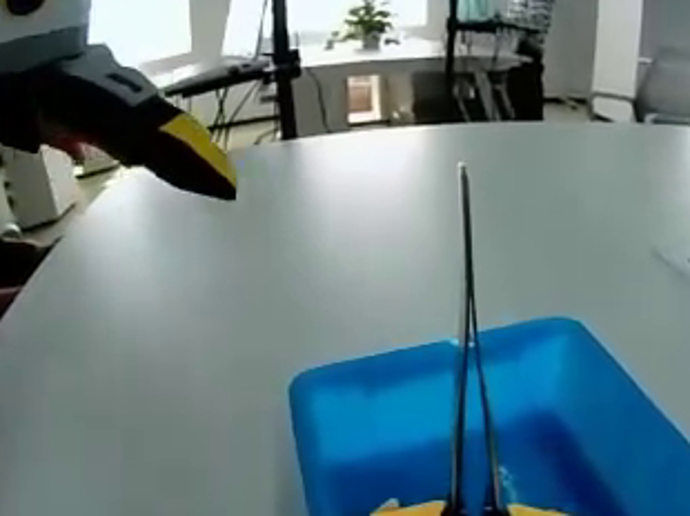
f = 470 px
**Question:** Pixel (379, 94) is it farther from camera than the container located at (655, 508)?
Options: No | Yes
**Answer:** Yes

**Question:** Pixel (662, 147) is it farther from camera than pixel (395, 283)?
Options: No | Yes
**Answer:** Yes

**Question:** Pixel (595, 150) is it farther from camera than pixel (421, 103)?
Options: Yes | No
**Answer:** No

**Question:** Pixel (306, 179) is it farther from camera than pixel (294, 227)?
Options: No | Yes
**Answer:** Yes

**Question:** Q: distance between pixel (306, 179) and the container located at (655, 508)?
Options: 132 mm | 907 mm | 477 mm | 251 mm
**Answer:** 477 mm

